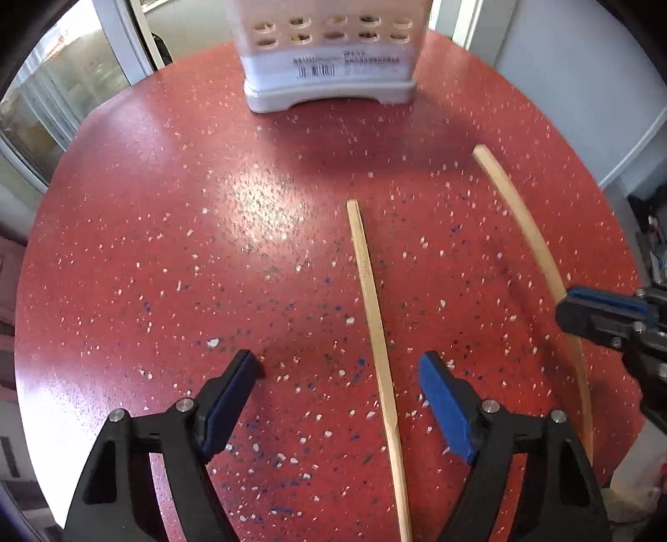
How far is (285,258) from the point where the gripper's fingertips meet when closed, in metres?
0.057

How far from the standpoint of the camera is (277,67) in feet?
0.458

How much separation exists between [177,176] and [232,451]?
192mm

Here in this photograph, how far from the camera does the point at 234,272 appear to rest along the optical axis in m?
0.134

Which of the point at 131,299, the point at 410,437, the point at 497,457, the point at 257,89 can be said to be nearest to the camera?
the point at 497,457

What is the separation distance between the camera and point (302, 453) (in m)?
0.105

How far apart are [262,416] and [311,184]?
0.443ft

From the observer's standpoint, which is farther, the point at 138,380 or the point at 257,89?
the point at 257,89

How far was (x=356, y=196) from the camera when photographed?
148 millimetres

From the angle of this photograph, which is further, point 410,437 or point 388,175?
point 388,175

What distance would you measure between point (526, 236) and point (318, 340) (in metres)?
0.116

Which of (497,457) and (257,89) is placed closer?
(497,457)

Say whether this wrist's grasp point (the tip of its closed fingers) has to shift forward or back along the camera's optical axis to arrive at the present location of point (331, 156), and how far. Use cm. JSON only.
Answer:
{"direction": "forward", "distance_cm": 2.9}

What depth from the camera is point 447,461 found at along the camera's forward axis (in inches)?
3.99

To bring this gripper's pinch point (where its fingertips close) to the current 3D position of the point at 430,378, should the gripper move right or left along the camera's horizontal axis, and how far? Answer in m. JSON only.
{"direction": "right", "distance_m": 0.039}

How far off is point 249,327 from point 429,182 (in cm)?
14.1

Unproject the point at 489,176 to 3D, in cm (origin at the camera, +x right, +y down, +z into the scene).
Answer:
(7.8, -5.5, 10.5)

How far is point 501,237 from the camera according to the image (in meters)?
0.140

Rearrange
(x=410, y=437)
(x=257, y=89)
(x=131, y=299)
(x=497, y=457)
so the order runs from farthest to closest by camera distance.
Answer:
(x=257, y=89), (x=131, y=299), (x=410, y=437), (x=497, y=457)

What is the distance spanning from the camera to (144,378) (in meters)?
0.114

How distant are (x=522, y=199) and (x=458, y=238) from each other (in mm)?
81

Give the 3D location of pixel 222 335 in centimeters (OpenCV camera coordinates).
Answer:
(-5.9, 2.6, 12.3)

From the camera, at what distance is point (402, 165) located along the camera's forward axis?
0.157 m

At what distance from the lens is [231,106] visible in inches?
7.38

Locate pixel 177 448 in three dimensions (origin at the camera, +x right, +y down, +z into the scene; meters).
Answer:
(-0.043, 0.044, 0.049)

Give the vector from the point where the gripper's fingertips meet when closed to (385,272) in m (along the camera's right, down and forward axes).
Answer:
(0.026, -0.042, 0.003)

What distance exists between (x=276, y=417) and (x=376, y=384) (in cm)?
5.1
